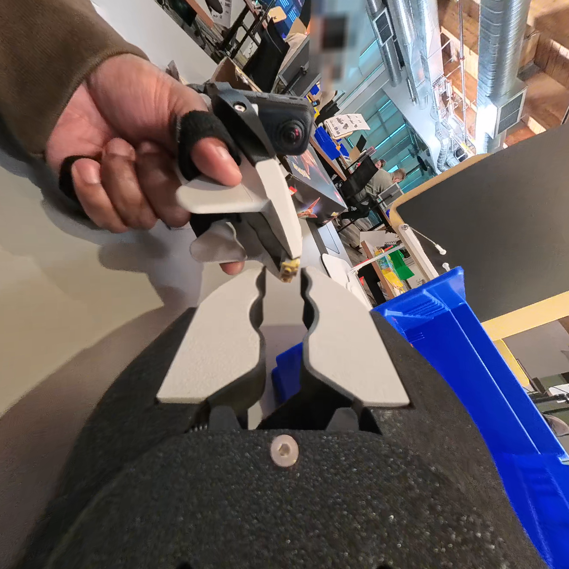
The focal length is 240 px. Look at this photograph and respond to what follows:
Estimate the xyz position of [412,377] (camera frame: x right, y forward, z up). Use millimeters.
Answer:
(37, 70, -27)

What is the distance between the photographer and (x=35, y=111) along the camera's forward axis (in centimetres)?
13.1

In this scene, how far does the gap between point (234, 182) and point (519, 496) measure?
393 mm

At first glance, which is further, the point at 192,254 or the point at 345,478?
the point at 192,254

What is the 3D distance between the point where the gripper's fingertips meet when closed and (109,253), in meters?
0.13

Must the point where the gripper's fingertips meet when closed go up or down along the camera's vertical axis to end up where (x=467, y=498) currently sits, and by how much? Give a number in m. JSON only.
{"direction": "down", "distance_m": 0.049}

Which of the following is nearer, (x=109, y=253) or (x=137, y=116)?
(x=137, y=116)

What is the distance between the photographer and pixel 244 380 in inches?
2.69

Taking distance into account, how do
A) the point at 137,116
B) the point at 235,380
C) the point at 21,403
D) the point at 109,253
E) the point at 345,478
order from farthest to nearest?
the point at 109,253 → the point at 137,116 → the point at 21,403 → the point at 235,380 → the point at 345,478

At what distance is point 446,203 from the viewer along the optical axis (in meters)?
0.50

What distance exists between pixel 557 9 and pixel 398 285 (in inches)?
140.24

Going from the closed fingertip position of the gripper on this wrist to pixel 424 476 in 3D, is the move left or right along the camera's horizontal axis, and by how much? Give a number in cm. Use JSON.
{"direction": "right", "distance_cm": 2.8}

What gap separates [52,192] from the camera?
0.17 m

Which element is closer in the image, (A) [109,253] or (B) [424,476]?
(B) [424,476]

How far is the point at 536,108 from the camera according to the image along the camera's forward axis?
3424mm

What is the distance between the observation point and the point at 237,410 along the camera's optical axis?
7.3 cm

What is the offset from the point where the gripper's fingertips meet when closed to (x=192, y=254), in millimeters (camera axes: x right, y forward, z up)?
(-62, 18, 12)

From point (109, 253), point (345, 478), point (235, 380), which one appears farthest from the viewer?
point (109, 253)

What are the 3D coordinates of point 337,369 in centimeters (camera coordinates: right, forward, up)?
(1.6, 7.2, -2.6)

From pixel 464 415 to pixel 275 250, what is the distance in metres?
0.12

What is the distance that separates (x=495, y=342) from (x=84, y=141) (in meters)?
1.85

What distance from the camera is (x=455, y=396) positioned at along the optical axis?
65mm

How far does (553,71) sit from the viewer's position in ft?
10.66

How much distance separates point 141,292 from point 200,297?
50 millimetres

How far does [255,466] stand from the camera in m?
0.05

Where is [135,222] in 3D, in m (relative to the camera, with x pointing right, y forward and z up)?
(-0.098, 0.156, 0.040)

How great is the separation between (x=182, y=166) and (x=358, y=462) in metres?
0.15
